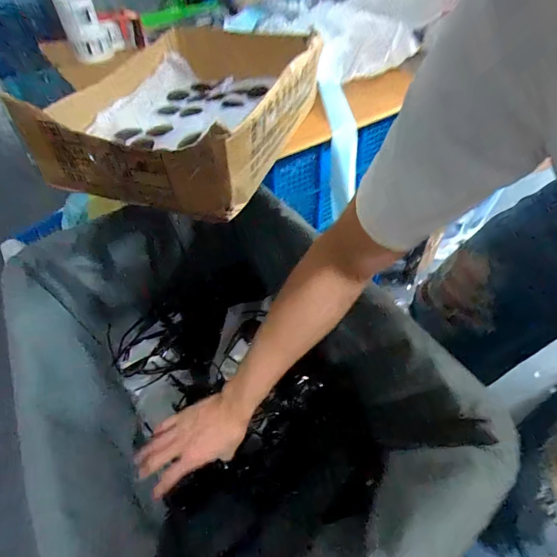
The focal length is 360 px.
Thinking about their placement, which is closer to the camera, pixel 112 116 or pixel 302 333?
pixel 302 333

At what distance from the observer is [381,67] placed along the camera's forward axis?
0.724 meters

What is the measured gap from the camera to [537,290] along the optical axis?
1.798 ft

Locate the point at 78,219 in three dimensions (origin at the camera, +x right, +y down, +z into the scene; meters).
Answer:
(-0.619, -0.183, 1.101)

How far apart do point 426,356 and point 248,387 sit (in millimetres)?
222

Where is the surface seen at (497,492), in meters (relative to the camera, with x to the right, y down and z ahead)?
(0.208, 0.204, 0.346)

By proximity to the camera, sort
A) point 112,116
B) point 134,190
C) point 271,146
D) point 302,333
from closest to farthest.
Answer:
point 302,333 < point 134,190 < point 271,146 < point 112,116

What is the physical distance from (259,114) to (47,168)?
1.021ft

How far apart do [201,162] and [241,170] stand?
5.9cm

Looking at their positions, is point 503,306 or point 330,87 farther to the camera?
point 330,87

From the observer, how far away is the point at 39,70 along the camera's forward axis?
6.130ft

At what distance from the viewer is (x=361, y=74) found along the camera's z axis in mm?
725

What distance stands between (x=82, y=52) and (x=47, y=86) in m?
1.450

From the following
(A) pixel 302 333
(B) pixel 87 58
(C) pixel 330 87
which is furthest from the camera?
(B) pixel 87 58

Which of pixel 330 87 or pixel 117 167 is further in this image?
pixel 330 87

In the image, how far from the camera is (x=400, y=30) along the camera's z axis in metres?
0.746

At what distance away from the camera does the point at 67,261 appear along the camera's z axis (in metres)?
0.610

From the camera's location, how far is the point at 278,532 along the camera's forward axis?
59.8cm

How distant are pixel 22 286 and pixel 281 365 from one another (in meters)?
0.415

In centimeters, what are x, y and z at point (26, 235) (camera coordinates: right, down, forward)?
(-73.9, -12.6, 104.4)

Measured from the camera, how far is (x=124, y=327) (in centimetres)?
75.1

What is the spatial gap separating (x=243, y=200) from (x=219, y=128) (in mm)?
120

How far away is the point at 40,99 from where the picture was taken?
2023 mm
